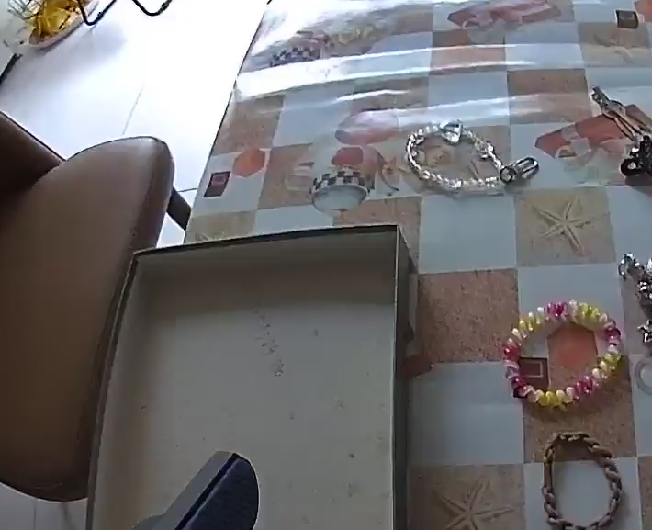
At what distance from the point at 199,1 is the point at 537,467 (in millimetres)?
1899

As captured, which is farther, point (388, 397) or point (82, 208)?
point (82, 208)

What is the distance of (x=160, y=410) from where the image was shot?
0.385 meters

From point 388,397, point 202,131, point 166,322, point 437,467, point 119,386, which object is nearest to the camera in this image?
point 437,467

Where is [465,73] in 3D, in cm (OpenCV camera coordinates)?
(11.2, -16.5, 45.5)

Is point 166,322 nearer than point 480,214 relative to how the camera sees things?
No

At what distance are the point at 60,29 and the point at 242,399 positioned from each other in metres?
2.293

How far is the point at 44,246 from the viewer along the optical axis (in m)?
0.720

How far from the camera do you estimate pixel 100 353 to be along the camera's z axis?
0.612 metres

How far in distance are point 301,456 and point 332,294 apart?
0.109m

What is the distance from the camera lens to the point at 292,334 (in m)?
0.377

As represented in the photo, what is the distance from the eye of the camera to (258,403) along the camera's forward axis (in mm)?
361

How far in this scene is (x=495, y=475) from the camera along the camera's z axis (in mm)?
296

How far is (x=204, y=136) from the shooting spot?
141.1 cm

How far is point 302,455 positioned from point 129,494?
0.135m

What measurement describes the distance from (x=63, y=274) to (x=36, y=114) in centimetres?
146.0

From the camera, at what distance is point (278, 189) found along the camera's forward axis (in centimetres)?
45.4

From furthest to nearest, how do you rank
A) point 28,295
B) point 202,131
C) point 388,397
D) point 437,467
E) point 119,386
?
point 202,131 > point 28,295 > point 119,386 > point 388,397 > point 437,467

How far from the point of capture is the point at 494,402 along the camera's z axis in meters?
0.318

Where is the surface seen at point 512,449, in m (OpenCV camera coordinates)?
(0.104, 0.107, 0.300)

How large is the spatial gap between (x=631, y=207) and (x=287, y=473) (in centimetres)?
28.9

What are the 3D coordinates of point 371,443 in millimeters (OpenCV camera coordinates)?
(24, 105, 326)

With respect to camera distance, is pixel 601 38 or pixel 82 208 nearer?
pixel 601 38
